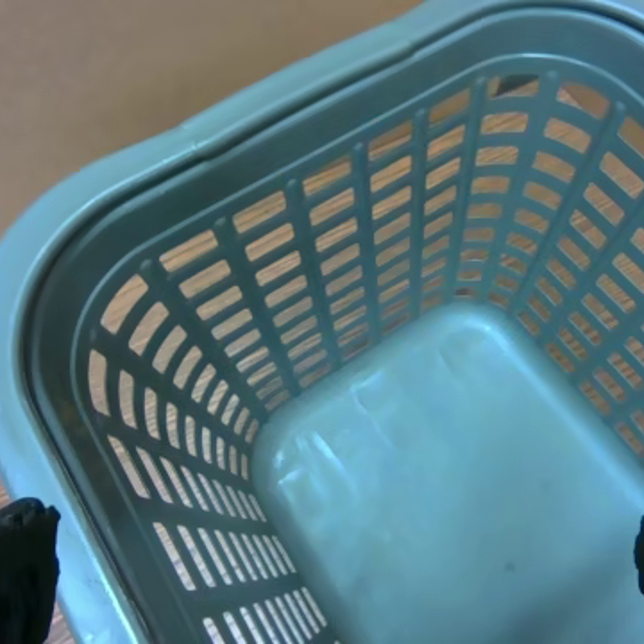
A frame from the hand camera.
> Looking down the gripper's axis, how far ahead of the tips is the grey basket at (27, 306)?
10.1 cm
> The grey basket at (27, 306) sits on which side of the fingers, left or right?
Left
